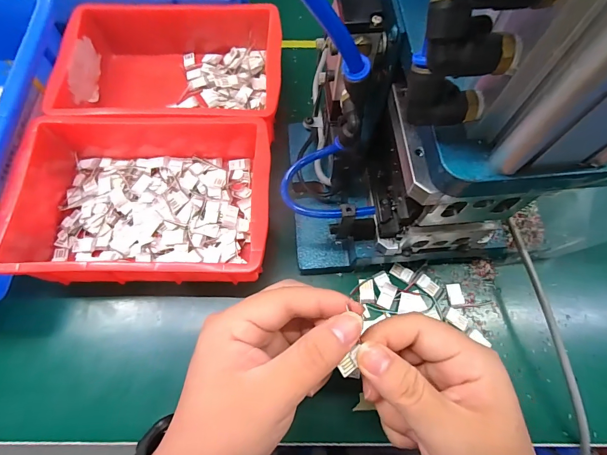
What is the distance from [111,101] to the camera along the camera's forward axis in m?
0.356

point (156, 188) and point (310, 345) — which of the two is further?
point (156, 188)

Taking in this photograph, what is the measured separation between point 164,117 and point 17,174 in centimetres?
11.9

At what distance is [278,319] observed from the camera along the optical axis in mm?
200

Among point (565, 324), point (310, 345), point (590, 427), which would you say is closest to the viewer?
point (310, 345)

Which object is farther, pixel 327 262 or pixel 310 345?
pixel 327 262

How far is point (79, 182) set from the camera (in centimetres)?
32.0

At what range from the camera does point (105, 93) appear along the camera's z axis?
1.166 feet

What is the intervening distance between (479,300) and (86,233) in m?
0.341

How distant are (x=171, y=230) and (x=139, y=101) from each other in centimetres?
17.0

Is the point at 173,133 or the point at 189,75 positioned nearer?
the point at 173,133

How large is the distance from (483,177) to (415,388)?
4.44 inches

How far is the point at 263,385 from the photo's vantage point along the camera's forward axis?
0.174 meters

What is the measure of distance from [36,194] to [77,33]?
0.499 ft

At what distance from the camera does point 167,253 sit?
0.298 meters

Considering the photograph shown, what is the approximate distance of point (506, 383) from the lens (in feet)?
0.630

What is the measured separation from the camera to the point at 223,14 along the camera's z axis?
36.3 centimetres

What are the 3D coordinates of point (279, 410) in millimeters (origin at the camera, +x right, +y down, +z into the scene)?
(-12, 90, 174)

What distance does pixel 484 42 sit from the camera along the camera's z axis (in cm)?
11.2

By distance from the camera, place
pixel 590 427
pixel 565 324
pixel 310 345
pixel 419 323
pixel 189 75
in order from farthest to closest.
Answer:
pixel 189 75, pixel 565 324, pixel 590 427, pixel 419 323, pixel 310 345

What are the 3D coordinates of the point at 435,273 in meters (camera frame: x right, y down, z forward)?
(0.114, 0.040, 0.308)

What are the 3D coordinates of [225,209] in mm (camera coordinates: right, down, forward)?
(-68, -16, 309)

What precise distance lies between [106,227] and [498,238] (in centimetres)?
32.9
